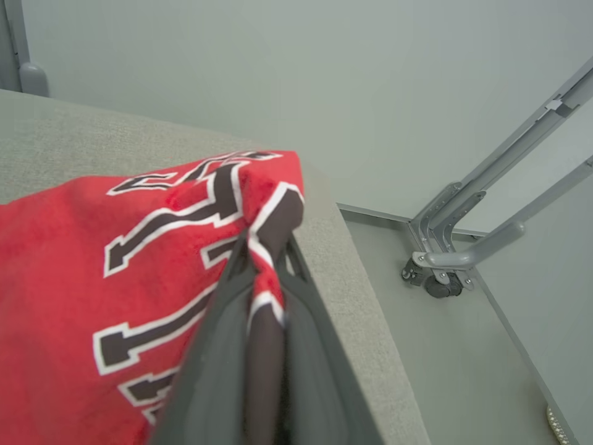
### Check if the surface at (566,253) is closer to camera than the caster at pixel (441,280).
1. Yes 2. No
1

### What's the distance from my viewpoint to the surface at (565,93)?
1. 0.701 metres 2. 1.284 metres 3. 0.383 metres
1

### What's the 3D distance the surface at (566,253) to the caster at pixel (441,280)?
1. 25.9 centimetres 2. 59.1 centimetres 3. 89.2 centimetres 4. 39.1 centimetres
1

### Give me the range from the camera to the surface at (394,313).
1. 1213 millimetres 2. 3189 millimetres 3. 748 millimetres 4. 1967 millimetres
3

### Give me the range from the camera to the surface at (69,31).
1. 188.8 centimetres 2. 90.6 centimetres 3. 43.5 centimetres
3

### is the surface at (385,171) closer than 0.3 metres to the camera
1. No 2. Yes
1

